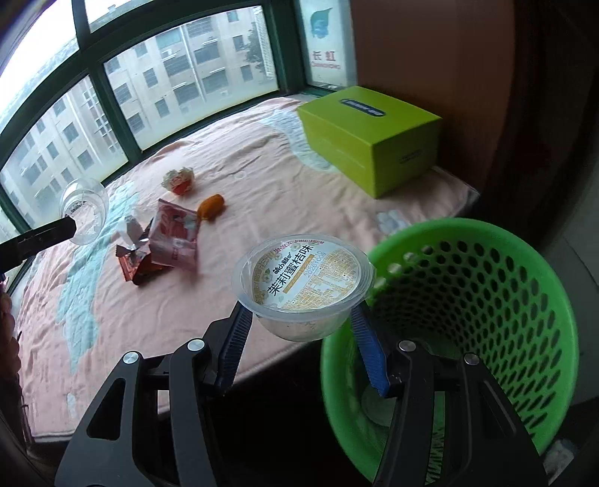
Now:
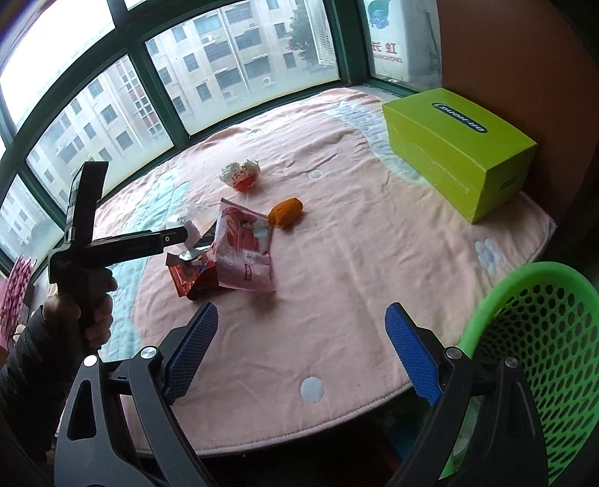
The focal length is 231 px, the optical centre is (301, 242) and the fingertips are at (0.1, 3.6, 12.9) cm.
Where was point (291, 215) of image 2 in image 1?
[214, 208]
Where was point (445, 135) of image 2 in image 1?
[341, 123]
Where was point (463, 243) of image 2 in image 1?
[363, 215]
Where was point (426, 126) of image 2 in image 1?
[327, 119]
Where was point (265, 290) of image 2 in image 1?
[189, 267]
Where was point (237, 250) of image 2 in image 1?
[169, 237]
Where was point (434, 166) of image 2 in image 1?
[338, 154]
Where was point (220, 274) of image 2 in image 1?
[153, 254]
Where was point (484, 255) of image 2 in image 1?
[387, 224]
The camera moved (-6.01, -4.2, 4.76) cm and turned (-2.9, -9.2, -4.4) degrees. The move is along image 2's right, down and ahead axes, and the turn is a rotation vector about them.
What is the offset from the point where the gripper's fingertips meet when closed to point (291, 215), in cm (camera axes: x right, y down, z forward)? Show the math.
Same point in image 1: (214, 208)
Lens distortion: too large to triangulate
Depth by eye ~ 29.7 cm
Right of the camera = (x - centre x) * depth / focal length = (291 - 301) * 29.7 / 231 = -1.3 cm
Down from the camera = (y - centre y) * depth / focal length = (215 - 242) * 29.7 / 231 = -3.5 cm
Offset = (right, down, depth) - fingertips = (-1.3, -3.5, 29.7) - (0.1, 3.6, 12.9) = (-1.4, -7.1, 16.8) cm
Between the fingers? no
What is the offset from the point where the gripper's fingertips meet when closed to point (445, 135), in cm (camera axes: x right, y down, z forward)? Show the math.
Same point in image 1: (341, 123)
Lens distortion: too large to triangulate
Depth by eye ~ 21.4 cm
Right of the camera ~ 17.1 cm
Down from the camera ~ -12.7 cm
Offset = (right, down, depth) - fingertips = (17.1, -12.7, 21.4) - (0.1, 3.6, 12.9) = (17.0, -16.3, 8.5) cm
Between the fingers? no
